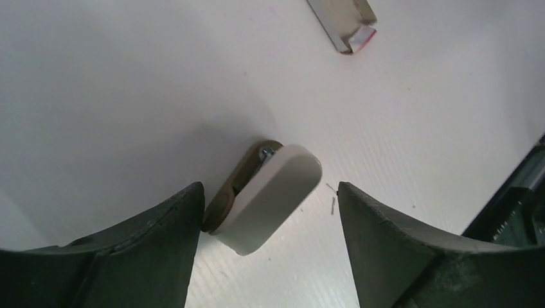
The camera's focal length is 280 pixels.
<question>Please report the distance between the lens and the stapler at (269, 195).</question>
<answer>13.2 centimetres</answer>
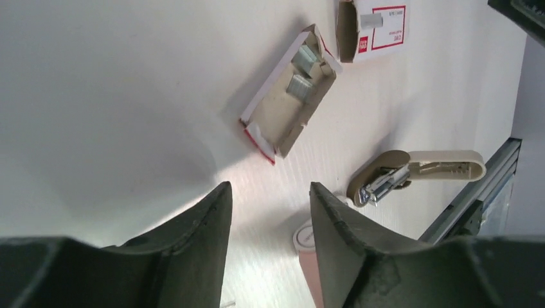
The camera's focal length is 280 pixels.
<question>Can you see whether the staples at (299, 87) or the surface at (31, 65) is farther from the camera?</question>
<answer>the staples at (299, 87)</answer>
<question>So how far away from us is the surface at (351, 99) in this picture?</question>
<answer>21.0 centimetres</answer>
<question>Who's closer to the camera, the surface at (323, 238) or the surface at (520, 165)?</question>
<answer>the surface at (323, 238)</answer>
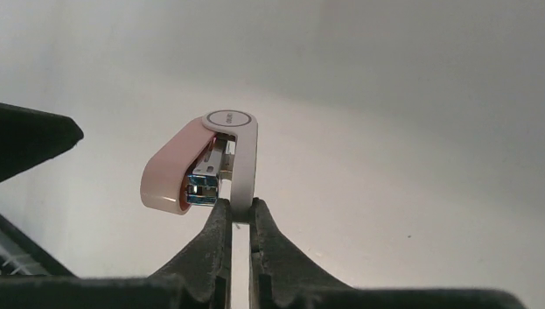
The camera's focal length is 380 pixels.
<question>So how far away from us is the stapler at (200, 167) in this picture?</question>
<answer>14.3 centimetres</answer>
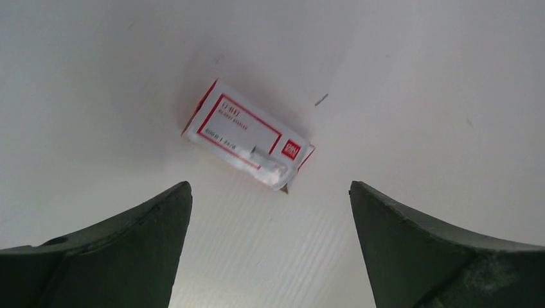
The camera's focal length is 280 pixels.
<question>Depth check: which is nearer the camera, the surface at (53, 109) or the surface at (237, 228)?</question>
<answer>the surface at (53, 109)</answer>
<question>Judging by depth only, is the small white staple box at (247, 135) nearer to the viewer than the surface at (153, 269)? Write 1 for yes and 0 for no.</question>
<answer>0</answer>
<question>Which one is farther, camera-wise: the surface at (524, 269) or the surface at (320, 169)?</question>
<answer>the surface at (320, 169)</answer>
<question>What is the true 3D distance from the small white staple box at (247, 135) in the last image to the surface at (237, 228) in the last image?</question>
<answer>6.6 centimetres</answer>
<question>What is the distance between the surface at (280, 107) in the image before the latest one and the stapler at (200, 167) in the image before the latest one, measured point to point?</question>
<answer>12.7 centimetres</answer>
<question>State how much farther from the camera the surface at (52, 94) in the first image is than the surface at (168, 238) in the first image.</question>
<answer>2.2 centimetres</answer>
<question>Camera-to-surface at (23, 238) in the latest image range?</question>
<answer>14.6 centimetres</answer>
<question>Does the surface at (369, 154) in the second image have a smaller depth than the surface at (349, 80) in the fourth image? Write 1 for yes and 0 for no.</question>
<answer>0</answer>
